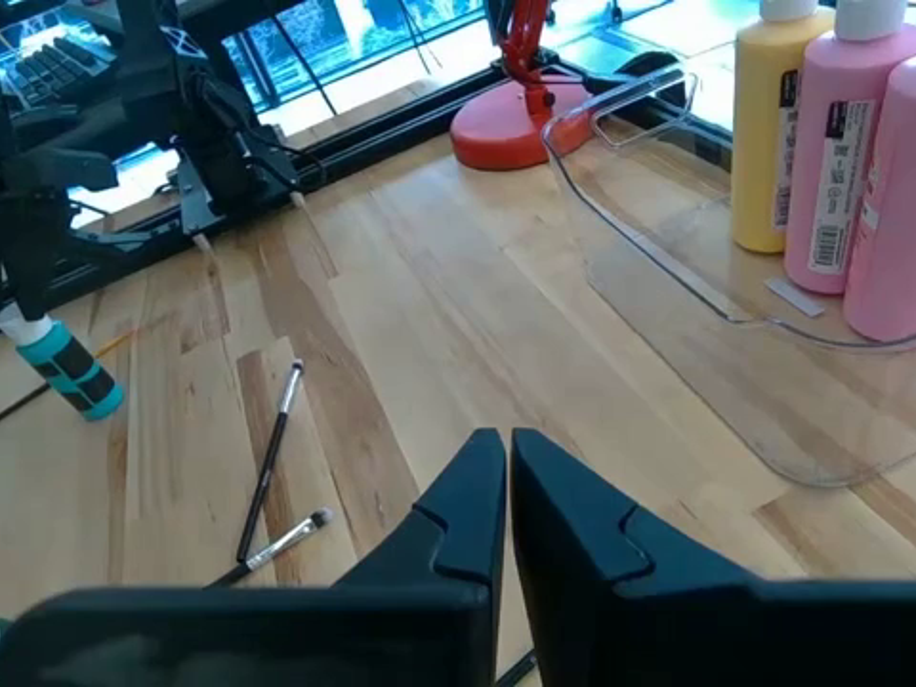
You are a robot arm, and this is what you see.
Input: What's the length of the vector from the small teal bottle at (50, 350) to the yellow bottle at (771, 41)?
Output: 19.0 inches
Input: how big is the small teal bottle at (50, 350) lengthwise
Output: 4.1 inches
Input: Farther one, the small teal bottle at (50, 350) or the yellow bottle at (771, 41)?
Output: The small teal bottle
